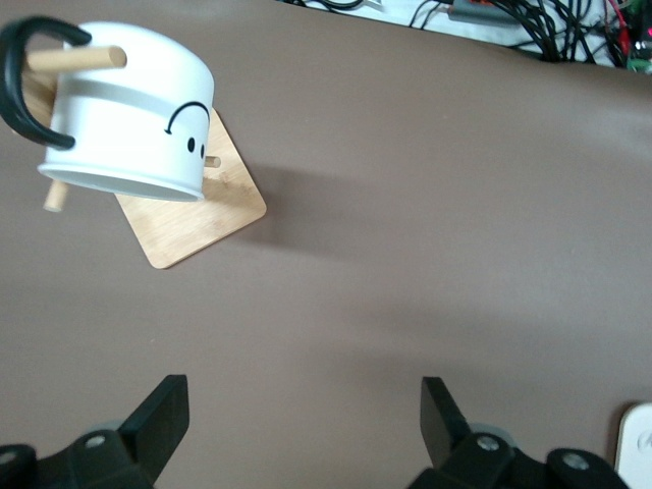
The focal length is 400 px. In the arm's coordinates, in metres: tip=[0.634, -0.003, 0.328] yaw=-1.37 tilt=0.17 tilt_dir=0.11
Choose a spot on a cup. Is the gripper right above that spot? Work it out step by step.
Cup: pixel (128, 111)
Spot straight below the gripper: (318, 320)
Offset right in the picture ≈ -0.094 m
Offset up in the picture ≈ 0.143 m
Picture right, in the arm's axes = (cos(yaw), sin(yaw)) = (cos(-1.37), sin(-1.37)) = (0.199, -0.980)
Picture up, in the arm's axes = (-sin(yaw), cos(yaw)) = (0.980, 0.199)
Move = offset right · picture right + offset up · picture up = -0.094 · (0.199, -0.980) + 0.143 · (0.980, 0.199) = (0.121, 0.121) m
Goal = tip + move = (0.634, -0.003) + (0.121, 0.121) = (0.755, 0.118) m
Length of the move = √(0.121² + 0.121²) = 0.171 m
Lined up (within 0.02 m)? 0.171 ≥ 0.02, so no
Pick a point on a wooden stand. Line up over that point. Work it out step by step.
Wooden stand: pixel (193, 210)
Spot straight below the gripper: (318, 320)
Offset right in the picture ≈ -0.153 m
Offset up in the picture ≈ 0.140 m
Picture right, in the arm's axes = (cos(yaw), sin(yaw)) = (cos(-1.37), sin(-1.37)) = (0.199, -0.980)
Picture up, in the arm's axes = (-sin(yaw), cos(yaw)) = (0.980, 0.199)
Move = offset right · picture right + offset up · picture up = -0.153 · (0.199, -0.980) + 0.140 · (0.980, 0.199) = (0.107, 0.178) m
Goal = tip + move = (0.634, -0.003) + (0.107, 0.178) = (0.741, 0.175) m
Length of the move = √(0.107² + 0.178²) = 0.208 m
Lined up to begin with (within 0.02 m)? 0.208 ≥ 0.02, so no
